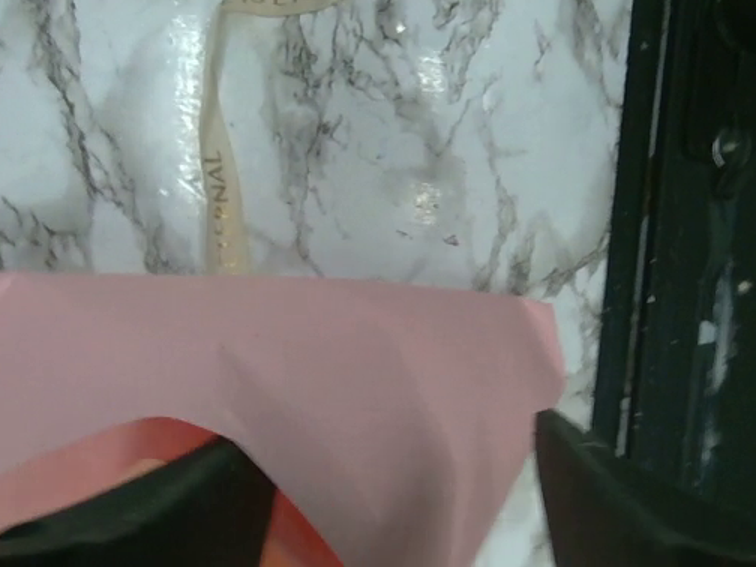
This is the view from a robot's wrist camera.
lateral correction for the cream ribbon @ x=225, y=233 ... Left
